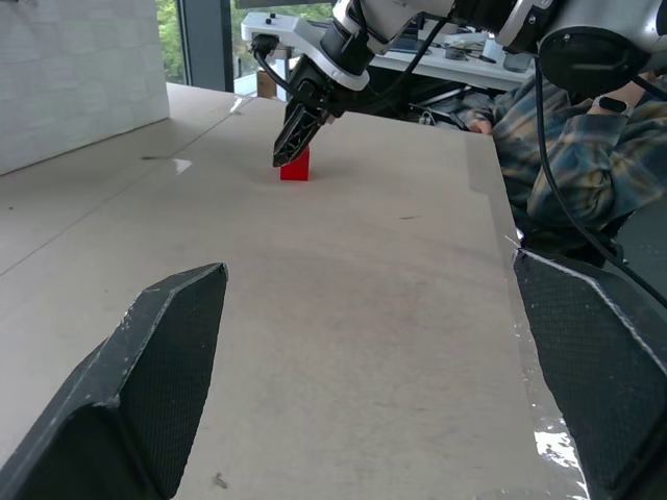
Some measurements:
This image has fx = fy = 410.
Of the two, the point at <465, 459> and the point at <57, 70>, the one nearest the camera is the point at <465, 459>.
Of the two, the point at <387, 373> and the point at <198, 391>, the one nearest the camera is the point at <198, 391>.
Of the two, the point at <355, 179> and the point at <615, 331>, the one nearest the camera is the point at <615, 331>.
The point at <450, 481> appears at a camera distance of 18.9 centimetres.
Straight-line distance, the point at <387, 373> to the point at <450, 481>: 6.5 centimetres.
Straight-line distance, the point at <615, 331> to the point at <355, 179>: 39.2 centimetres.
